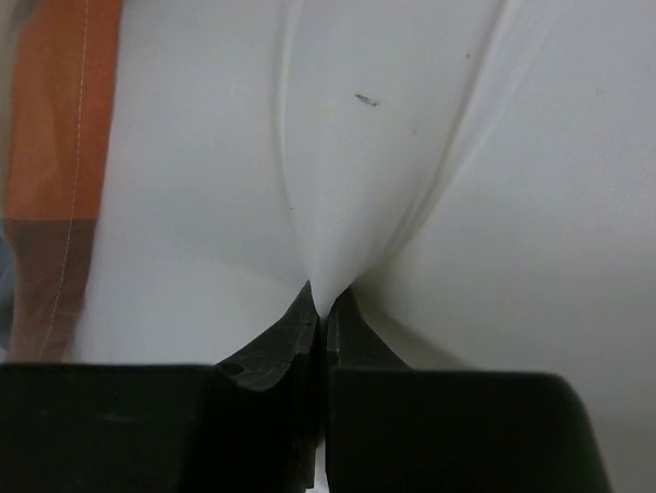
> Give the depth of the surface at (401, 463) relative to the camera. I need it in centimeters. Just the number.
3
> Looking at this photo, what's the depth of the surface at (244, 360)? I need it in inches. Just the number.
3
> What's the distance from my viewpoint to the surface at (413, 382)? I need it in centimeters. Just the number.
3
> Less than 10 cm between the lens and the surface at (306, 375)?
Yes.
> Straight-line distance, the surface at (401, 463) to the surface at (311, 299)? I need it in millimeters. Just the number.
94
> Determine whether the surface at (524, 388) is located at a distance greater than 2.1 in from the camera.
No.
